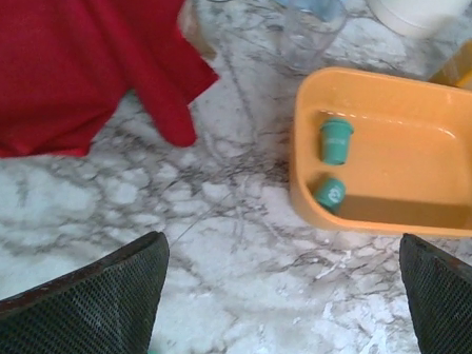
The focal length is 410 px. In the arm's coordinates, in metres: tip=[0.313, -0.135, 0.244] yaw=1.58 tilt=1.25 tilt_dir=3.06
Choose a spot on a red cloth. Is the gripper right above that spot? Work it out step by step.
Red cloth: at (55, 43)
Going straight down, the gripper lands at: (204, 303)
Gap right in the picture ~ -0.145 m
Gap up in the picture ~ 0.203 m
Picture right, in the arm's axes = (cos(yaw), sin(yaw)) = (cos(1.58), sin(1.58)) = (-0.009, 1.000)
Picture up, in the arm's axes = (-sin(yaw), cos(yaw)) = (-1.000, -0.009)
Move = gap right * picture right + gap up * picture up = -0.145 * (-0.009, 1.000) + 0.203 * (-1.000, -0.009) = (-0.202, -0.147) m
Goal = tip + move = (0.313, -0.135) + (-0.202, -0.147) = (0.111, -0.282) m
Distance to move = sqrt((-0.202)**2 + (-0.147)**2) = 0.250 m
Lined up (within 0.02 m)? 0.250 >= 0.02, so no
